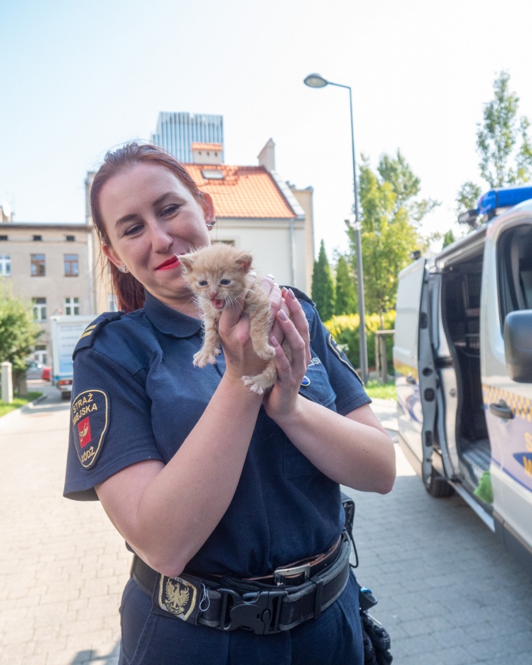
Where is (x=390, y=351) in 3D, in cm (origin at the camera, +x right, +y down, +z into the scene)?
(527, 81, 2089)

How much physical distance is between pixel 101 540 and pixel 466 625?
14.2 ft

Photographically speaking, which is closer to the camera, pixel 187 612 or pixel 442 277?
pixel 187 612

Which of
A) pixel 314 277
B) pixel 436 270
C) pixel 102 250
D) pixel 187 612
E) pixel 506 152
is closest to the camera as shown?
pixel 187 612

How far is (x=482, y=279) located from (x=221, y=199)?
24.9 meters

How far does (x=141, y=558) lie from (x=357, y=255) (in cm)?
1583

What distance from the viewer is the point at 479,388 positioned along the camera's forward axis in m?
6.12

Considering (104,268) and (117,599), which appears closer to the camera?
(104,268)

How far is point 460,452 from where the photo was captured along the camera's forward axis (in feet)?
17.9

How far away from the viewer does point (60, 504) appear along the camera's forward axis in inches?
302

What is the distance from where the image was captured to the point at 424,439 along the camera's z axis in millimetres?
5879

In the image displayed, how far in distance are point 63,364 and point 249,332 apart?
74.3 ft

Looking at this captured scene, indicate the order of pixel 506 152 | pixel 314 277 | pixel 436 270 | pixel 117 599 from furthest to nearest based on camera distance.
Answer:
1. pixel 314 277
2. pixel 506 152
3. pixel 436 270
4. pixel 117 599

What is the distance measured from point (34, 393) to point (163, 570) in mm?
25681

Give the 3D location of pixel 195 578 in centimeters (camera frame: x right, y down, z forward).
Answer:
(-20, 69, 138)

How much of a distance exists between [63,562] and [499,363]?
16.6 feet

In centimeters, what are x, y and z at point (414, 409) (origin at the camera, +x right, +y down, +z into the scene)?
(193, 101, 645)

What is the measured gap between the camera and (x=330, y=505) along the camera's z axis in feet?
5.23

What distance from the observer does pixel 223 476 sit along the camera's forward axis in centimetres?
125

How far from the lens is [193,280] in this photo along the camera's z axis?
1378 millimetres

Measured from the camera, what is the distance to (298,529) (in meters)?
1.47

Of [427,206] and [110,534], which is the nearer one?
[110,534]

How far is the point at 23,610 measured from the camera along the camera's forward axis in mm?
4555
